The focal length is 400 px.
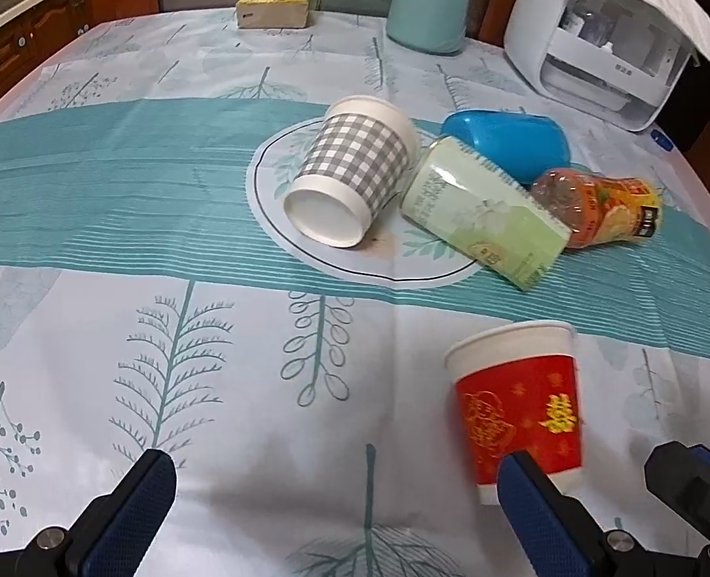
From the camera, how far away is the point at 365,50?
18.82 inches

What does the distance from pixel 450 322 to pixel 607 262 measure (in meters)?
0.185

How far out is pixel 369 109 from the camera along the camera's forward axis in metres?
0.245

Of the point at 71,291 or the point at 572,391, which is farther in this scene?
the point at 71,291

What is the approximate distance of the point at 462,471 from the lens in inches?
7.47

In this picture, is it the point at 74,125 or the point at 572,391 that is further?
the point at 74,125

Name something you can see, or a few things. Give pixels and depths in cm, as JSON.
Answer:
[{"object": "tablecloth", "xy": [139, 357], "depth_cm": 19.9}, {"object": "green can", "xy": [486, 207], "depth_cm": 23.4}, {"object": "red cup", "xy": [519, 407], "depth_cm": 15.7}, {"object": "checked cup", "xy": [352, 171], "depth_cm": 22.6}]

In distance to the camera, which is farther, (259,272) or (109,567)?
(259,272)

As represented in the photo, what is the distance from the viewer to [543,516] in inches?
2.97

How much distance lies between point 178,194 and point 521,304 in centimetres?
25.7

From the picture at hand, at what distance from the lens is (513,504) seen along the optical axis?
0.309 feet

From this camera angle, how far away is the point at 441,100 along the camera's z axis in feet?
1.368

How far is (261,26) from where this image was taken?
1.624 ft

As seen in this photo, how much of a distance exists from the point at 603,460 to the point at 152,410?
10.61 inches

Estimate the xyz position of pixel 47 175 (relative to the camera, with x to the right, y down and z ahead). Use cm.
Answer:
(-27.1, -11.3, 27.5)

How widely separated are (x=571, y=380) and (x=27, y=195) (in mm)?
414

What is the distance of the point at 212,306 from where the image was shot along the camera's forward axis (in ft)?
0.738

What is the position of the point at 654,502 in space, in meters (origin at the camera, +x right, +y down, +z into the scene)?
(0.209, 0.134, 0.189)
